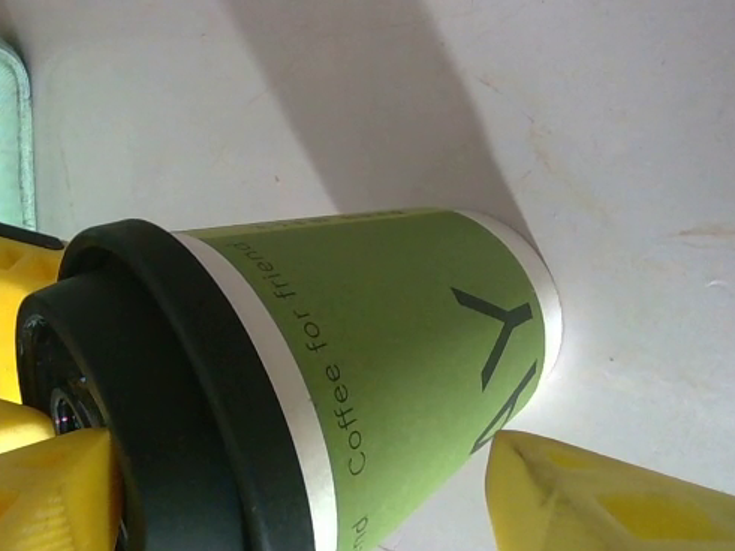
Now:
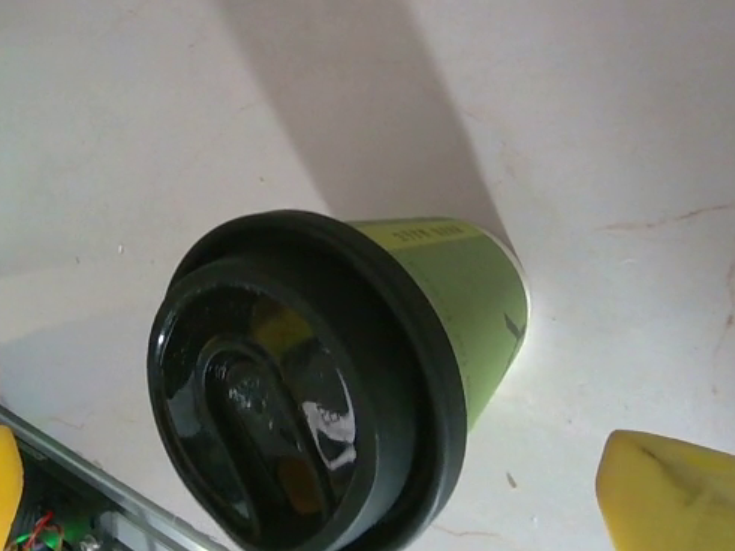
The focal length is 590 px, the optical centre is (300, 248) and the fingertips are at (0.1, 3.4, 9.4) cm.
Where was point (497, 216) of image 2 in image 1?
[521, 211]
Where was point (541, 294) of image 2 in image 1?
[580, 319]
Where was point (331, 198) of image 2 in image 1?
[339, 194]
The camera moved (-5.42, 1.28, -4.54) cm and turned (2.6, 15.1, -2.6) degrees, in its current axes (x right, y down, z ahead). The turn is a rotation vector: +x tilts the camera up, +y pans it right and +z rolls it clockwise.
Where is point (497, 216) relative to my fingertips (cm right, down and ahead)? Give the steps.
In image 1: (521, 211)
Lens distortion: small
Corrected for the turn = (521, 211) rotated by (-2.6, -15.1, 2.6) degrees = (357, 245)
Disparity in x = 357 − 497 = -140 px
Pixels from centre = 357 − 300 = 57 px
Depth = (focal length × move right − pixels from centre × move ahead) / disparity = (590 × (-5.42) − 57 × (-4.54)) / (-140) = (-3197.8 − (-258.78)) / (-140) = -2939.02 / (-140) = 21.0 cm
Right of the camera = (x − centre x) × depth / focal length = (497 − 300) × 21.0 / 590 = 7.0 cm
Down from the camera = (y − centre y) × depth / focal length = (216 − 248) × 21.0 / 590 = -1.1 cm
Offset = (right, down, depth) − fingertips = (7.0, -1.1, 21.0) − (0.1, 3.4, 9.4) = (6.9, -4.5, 11.6) cm
Between the fingers? no
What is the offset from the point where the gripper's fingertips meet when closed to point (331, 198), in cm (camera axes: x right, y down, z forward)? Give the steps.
In image 1: (339, 194)
Lens distortion: small
Corrected for the turn = (339, 194) rotated by (-2.6, -15.1, 2.6) degrees = (184, 219)
Disparity in x = 184 − 331 = -147 px
Pixels from centre = 184 − 300 = -116 px
Depth = (focal length × move right − pixels from centre × move ahead) / disparity = (590 × (-5.42) − (-116) × (-4.54)) / (-147) = (-3197.8 − 526.64) / (-147) = -3724.44 / (-147) = 25.3 cm
Right of the camera = (x − centre x) × depth / focal length = (331 − 300) × 25.3 / 590 = 1.3 cm
Down from the camera = (y − centre y) × depth / focal length = (198 − 248) × 25.3 / 590 = -2.1 cm
Offset = (right, down, depth) − fingertips = (1.3, -2.1, 25.3) − (0.1, 3.4, 9.4) = (1.2, -5.5, 15.9) cm
Between the fingers? no
